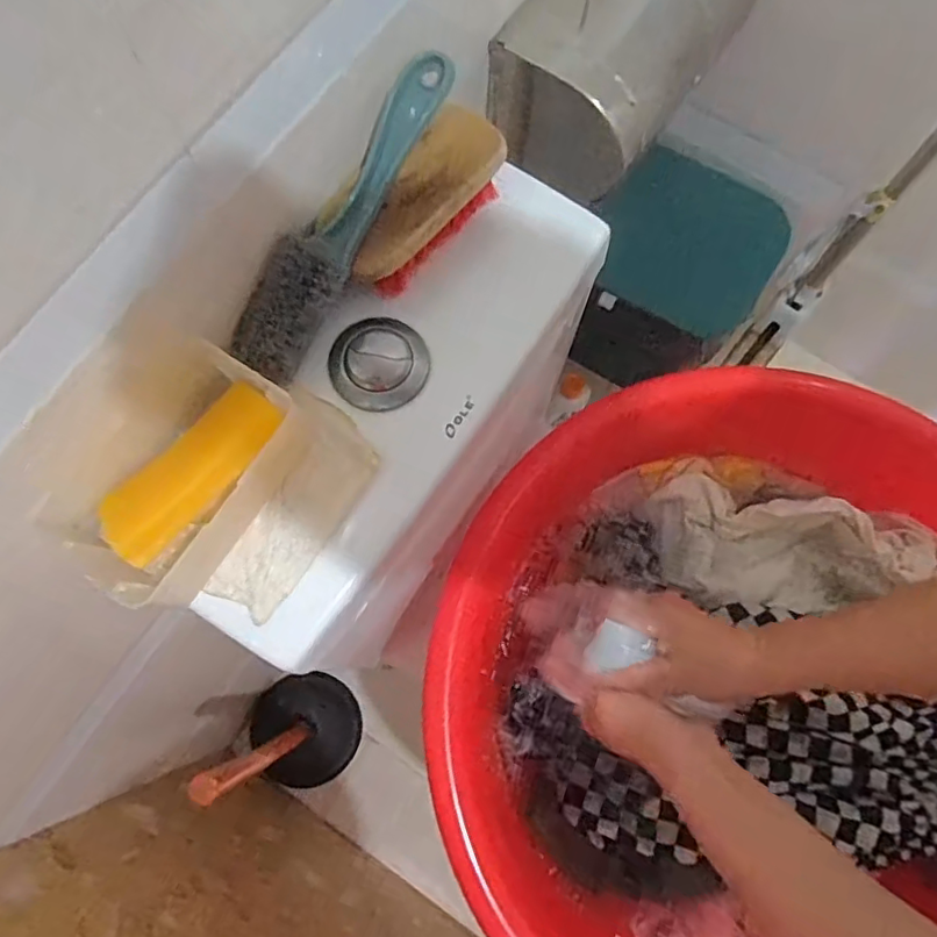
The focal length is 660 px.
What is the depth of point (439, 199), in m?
0.382
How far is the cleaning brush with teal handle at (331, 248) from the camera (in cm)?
36.5
